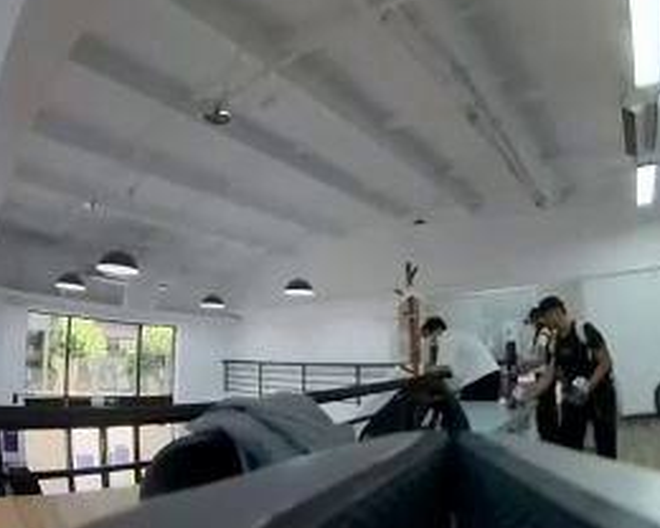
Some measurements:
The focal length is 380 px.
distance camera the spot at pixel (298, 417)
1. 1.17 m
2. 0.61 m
2. 0.61 m
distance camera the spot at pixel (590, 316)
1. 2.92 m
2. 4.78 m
2. 4.78 m
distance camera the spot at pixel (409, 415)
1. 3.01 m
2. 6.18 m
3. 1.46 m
3. 1.46 m
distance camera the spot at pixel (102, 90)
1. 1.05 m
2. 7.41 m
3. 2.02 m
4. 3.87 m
4. 3.87 m
